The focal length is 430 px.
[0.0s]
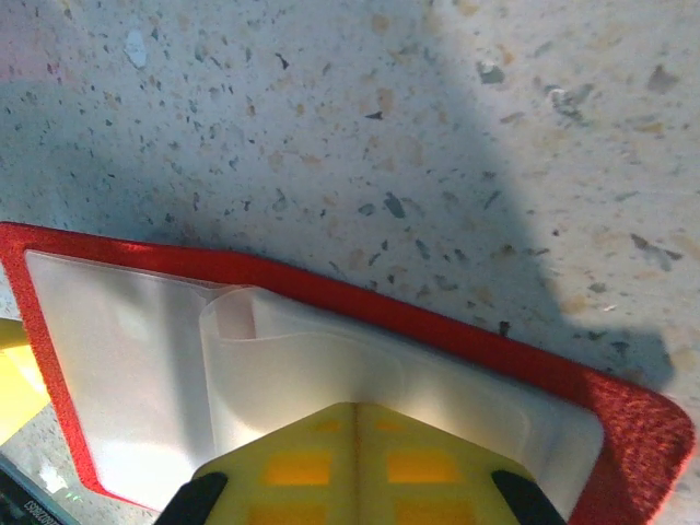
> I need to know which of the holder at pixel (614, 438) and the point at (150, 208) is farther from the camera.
point at (150, 208)
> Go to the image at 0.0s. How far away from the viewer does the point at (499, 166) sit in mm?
67
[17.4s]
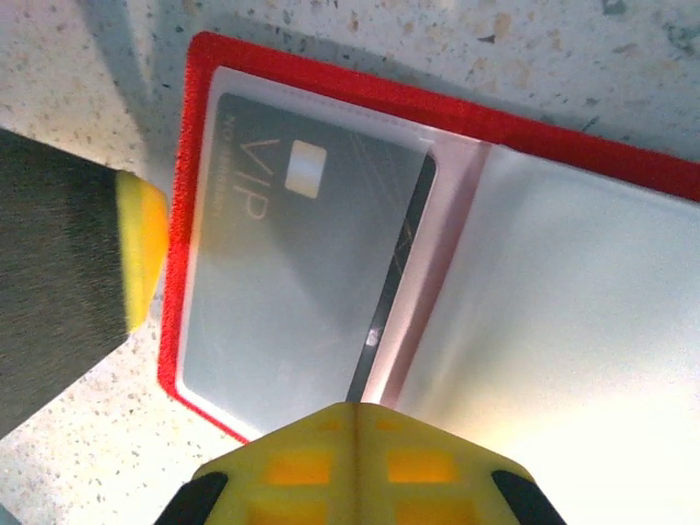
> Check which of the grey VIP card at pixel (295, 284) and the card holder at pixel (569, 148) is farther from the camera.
grey VIP card
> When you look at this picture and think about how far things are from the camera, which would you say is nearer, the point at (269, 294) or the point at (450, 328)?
point at (450, 328)
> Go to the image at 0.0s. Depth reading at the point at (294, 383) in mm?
98
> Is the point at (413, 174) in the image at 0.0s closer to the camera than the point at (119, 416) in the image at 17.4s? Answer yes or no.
Yes.
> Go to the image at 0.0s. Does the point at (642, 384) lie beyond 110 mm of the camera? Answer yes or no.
No.
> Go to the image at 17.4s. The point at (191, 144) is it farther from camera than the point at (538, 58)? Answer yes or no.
Yes.
